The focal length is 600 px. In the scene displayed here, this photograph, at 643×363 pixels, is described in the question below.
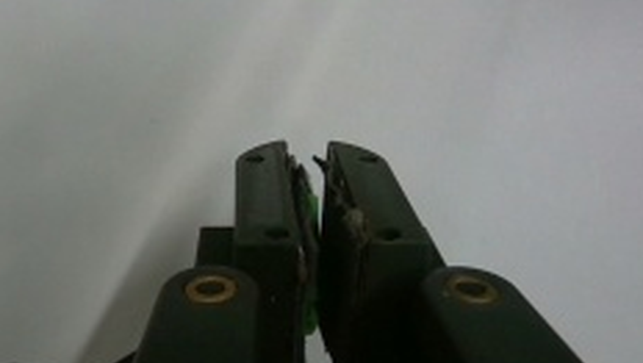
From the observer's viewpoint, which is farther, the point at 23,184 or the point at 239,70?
the point at 239,70

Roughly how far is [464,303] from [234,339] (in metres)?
0.028

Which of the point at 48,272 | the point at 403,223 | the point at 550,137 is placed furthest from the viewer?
the point at 550,137

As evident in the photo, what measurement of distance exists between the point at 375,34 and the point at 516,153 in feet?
0.152

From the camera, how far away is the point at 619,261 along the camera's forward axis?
147mm

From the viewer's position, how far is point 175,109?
13.6cm

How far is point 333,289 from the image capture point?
0.087m

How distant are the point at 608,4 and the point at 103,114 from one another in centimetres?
14.6

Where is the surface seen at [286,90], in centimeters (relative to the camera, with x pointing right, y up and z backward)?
(-0.9, 2.2, -14.6)

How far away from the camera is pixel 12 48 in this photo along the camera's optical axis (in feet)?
0.435

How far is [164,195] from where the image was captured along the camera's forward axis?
0.416 ft

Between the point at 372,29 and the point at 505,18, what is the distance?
40 mm

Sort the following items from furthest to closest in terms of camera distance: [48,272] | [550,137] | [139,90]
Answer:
[550,137] → [139,90] → [48,272]

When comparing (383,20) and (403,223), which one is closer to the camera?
(403,223)

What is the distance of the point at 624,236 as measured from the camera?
0.150 metres

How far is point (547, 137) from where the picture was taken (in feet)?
0.518

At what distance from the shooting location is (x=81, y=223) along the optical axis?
120mm

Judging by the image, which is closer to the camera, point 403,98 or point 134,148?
point 134,148

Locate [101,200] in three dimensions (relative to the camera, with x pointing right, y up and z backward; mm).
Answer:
(-47, -4, -123)

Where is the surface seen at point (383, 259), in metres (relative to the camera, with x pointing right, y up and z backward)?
(0.008, -0.010, -0.078)

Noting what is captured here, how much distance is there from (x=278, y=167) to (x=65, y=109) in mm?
60

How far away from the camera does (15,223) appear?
0.116 meters
